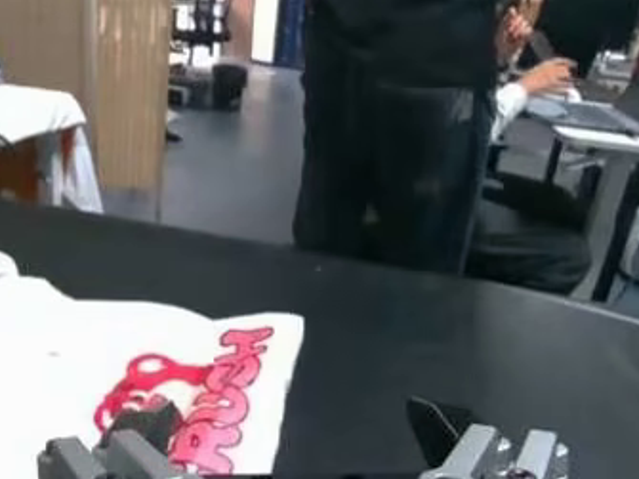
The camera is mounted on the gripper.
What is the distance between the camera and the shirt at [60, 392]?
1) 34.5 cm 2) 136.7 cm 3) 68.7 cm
1
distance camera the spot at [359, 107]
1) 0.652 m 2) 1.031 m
2
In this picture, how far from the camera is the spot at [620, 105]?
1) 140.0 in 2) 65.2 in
2
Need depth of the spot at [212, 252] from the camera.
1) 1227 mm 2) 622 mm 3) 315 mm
2
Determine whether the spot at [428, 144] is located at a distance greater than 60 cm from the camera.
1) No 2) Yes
2
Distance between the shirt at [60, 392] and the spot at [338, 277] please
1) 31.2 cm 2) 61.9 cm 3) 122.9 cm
1
